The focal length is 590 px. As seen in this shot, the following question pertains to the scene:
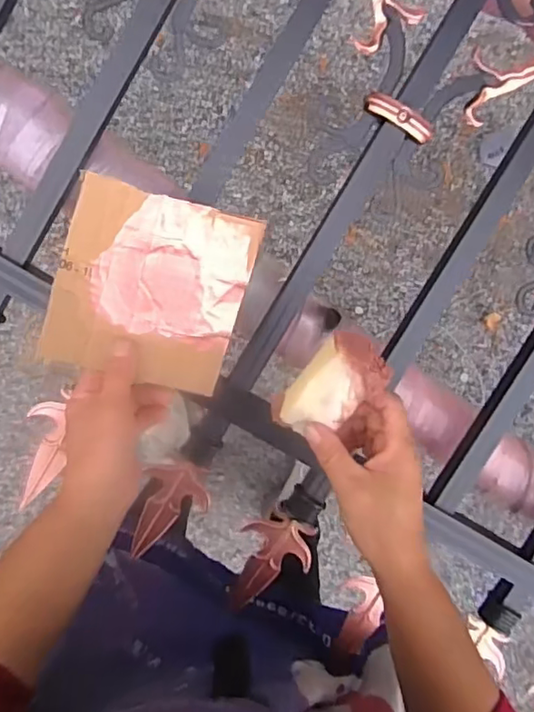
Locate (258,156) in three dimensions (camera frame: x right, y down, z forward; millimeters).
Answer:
(-18, -418, 1194)

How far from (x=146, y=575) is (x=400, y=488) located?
373 mm

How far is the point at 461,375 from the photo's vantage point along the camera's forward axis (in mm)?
1338

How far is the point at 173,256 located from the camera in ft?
1.609

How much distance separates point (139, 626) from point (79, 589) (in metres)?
0.221

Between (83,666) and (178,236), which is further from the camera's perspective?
(83,666)

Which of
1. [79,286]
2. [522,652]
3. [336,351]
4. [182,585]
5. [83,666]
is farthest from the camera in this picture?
[522,652]

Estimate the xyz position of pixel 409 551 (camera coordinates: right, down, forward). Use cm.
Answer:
(9.9, 13.5, 43.3)

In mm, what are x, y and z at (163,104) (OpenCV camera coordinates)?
(-208, -507, 1136)

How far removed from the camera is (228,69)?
3.783 ft

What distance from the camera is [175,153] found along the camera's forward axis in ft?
3.812

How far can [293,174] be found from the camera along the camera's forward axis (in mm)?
1212

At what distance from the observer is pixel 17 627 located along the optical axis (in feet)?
1.294

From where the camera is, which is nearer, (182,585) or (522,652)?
(182,585)

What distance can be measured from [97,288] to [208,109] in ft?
2.679

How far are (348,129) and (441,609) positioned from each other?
1009 mm

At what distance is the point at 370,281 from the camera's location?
4.180ft

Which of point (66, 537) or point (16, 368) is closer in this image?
point (66, 537)

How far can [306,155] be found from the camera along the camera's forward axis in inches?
47.65

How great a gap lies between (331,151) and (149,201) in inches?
32.44

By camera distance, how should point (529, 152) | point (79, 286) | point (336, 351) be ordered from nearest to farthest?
1. point (336, 351)
2. point (79, 286)
3. point (529, 152)

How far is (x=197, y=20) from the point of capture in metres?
1.118

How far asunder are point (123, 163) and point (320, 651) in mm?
592
